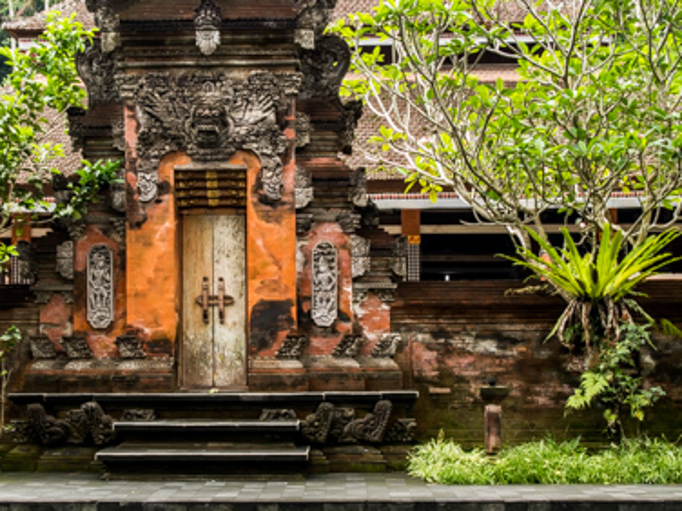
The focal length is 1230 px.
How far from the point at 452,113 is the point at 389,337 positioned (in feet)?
6.49

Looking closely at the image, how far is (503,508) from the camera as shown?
8159mm

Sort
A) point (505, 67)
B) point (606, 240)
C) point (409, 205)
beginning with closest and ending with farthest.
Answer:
point (606, 240) → point (409, 205) → point (505, 67)

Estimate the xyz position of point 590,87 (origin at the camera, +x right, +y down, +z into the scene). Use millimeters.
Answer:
(1944, -1313, 9660)

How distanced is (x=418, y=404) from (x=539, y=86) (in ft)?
9.66

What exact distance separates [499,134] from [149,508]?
436 cm

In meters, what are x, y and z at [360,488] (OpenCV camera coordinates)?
(0.13, 1.65, 8.79)

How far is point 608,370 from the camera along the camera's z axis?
9787 mm

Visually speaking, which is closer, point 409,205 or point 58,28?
point 58,28

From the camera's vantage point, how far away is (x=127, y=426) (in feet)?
32.1

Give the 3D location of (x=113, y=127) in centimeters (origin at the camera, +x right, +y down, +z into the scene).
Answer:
(-198, -111, 1060)

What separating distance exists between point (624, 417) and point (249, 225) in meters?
3.49

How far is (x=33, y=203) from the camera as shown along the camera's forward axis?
10.2 m

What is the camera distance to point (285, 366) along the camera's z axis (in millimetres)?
10251

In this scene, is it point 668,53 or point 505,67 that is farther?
point 505,67

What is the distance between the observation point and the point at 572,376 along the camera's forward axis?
10305mm

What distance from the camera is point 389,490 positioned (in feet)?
28.5

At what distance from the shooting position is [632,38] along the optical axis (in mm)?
10410

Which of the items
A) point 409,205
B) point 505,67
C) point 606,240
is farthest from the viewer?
point 505,67

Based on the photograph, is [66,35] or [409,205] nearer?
[66,35]

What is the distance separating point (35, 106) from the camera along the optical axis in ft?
33.7

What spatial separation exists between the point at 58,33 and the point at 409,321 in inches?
152

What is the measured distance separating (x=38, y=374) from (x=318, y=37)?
12.3 ft
